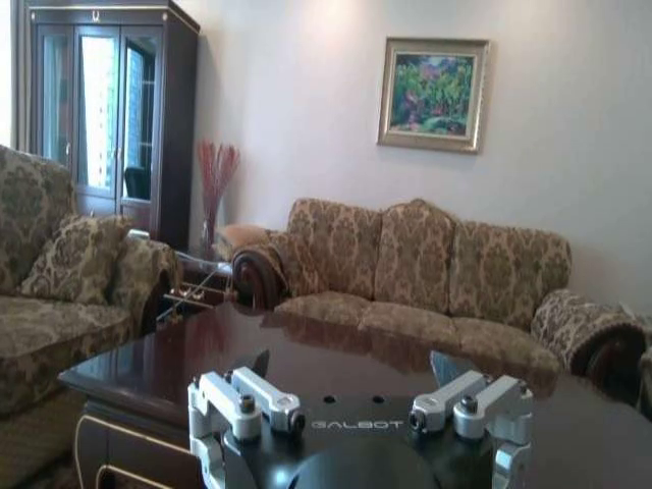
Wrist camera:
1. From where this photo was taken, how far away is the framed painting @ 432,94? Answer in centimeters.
260.2 centimeters
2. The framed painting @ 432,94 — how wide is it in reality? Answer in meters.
0.769 meters
